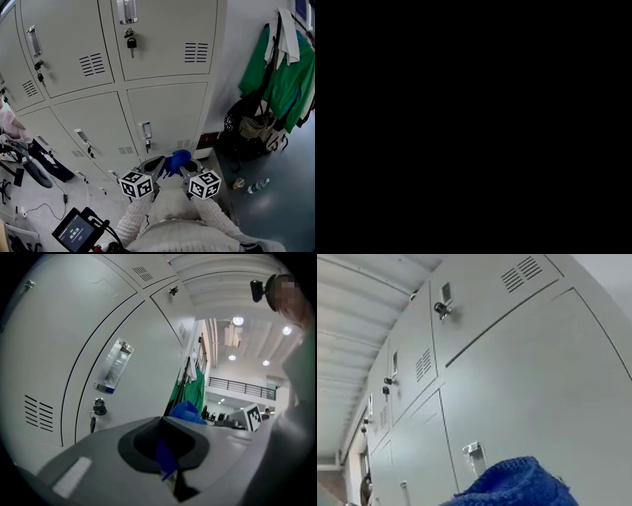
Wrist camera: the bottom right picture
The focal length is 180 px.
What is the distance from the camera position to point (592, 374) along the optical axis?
0.574 feet

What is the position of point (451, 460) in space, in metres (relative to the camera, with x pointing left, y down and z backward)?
(0.045, 0.140, -0.296)

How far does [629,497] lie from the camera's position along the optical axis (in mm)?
102

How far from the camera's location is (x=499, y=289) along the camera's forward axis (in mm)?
339

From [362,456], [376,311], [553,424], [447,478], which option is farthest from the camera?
[362,456]

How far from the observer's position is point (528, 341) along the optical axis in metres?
0.253

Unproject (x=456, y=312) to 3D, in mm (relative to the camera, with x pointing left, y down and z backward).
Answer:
(42, -152, -422)

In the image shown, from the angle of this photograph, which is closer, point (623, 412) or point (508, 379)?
point (623, 412)

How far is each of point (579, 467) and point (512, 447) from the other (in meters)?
0.091

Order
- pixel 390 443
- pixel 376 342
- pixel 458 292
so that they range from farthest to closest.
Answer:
pixel 376 342
pixel 390 443
pixel 458 292

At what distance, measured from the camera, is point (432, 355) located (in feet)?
1.448

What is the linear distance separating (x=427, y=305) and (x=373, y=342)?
1830 mm

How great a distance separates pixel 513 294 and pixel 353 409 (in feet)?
11.057

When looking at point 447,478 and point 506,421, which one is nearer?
point 506,421

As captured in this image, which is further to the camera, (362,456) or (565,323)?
(362,456)

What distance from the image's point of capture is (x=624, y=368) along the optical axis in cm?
15.2

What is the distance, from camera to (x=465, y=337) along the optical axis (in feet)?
1.196

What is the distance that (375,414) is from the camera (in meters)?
0.708

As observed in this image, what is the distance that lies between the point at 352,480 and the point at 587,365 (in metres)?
4.577

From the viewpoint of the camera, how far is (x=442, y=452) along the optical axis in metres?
0.320

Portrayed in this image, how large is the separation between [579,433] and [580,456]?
2.5 cm

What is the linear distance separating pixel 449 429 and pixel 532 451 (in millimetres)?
174

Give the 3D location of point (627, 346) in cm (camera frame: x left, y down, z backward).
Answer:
(-15.8, -4.9, -15.7)
